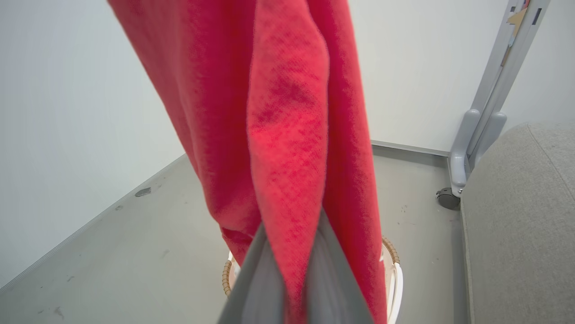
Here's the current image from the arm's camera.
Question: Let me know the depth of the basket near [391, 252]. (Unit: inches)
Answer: Somewhere near 15.9in.

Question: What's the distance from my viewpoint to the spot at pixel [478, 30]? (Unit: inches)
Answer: 21.4in from the camera.

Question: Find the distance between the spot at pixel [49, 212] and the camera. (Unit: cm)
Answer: Depth: 56.9cm.

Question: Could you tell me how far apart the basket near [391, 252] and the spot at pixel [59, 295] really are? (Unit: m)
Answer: That's roughly 0.839m.

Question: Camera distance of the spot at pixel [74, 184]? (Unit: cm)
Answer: The spot at pixel [74, 184] sits about 60.3cm away.

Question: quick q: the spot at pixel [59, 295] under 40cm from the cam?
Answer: no

